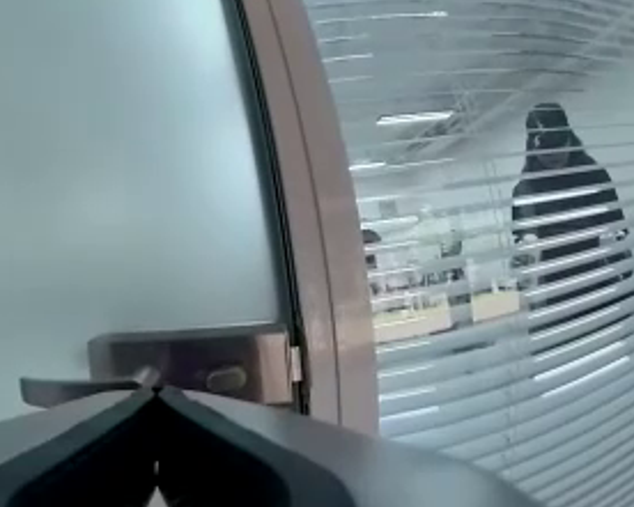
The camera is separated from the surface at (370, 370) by 28.6 centimetres.
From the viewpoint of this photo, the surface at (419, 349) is 31.1 centimetres away.
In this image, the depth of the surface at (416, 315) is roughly 31.1 centimetres.
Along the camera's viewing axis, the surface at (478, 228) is 32.9 centimetres out.
